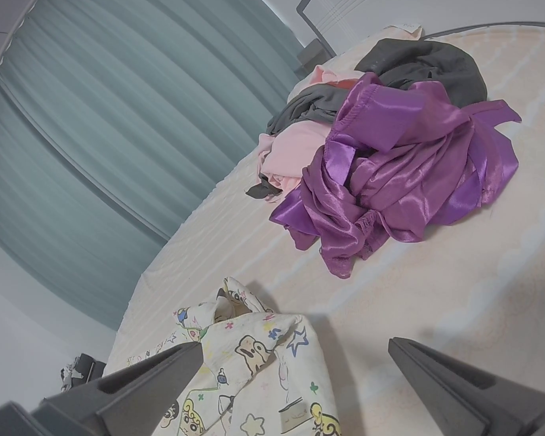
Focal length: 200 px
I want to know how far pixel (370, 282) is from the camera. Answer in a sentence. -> Pixel (370, 282) has a depth from the camera of 15.2 cm.
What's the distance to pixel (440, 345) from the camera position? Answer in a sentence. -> Measured from the camera, pixel (440, 345) is 8.4 cm away.
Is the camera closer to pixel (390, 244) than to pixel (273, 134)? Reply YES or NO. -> YES
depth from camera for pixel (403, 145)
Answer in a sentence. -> The camera sees pixel (403, 145) at a depth of 12.8 cm.
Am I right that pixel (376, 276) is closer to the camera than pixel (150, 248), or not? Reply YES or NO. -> YES
